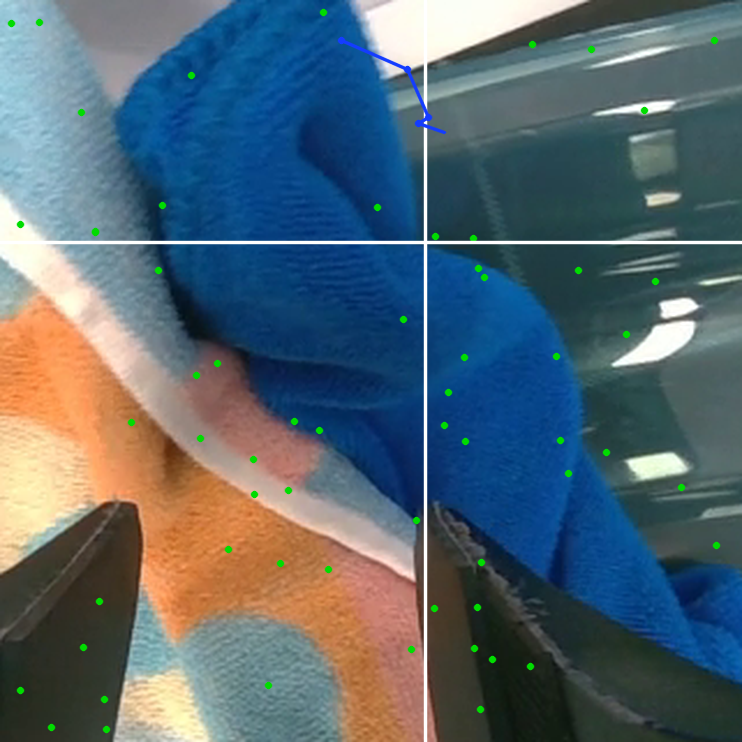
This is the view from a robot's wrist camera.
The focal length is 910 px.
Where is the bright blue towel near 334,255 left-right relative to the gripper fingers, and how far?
0.01 m to the right.
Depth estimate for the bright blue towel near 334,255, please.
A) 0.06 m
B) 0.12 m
B)
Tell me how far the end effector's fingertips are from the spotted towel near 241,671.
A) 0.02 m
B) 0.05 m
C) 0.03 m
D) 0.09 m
C)
